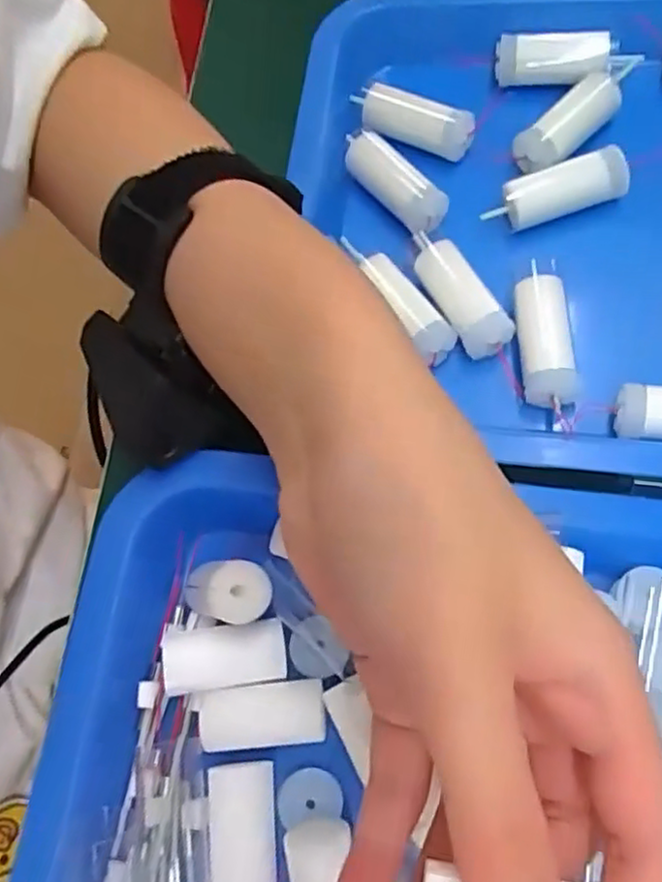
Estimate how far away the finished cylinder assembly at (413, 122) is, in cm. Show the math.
Edges: (353, 98), (471, 141)
Real size ≈ 5.6 cm
Size in pixels = √((471 − 353)² + (141 − 98)²) = 126 px
Focal length ≈ 690 px
Depth = focal length × real size ÷ size in pixels = 690 × 5.6 ÷ 126 = 30.7 cm
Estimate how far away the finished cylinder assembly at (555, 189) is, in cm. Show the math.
Edges: (480, 218), (628, 165)
Real size ≈ 6.5 cm
Size in pixels = √((628 − 480)² + (218 − 165)²) = 157 px
Depth = focal length × real size ÷ size in pixels = 690 × 6.5 ÷ 157 = 28.6 cm
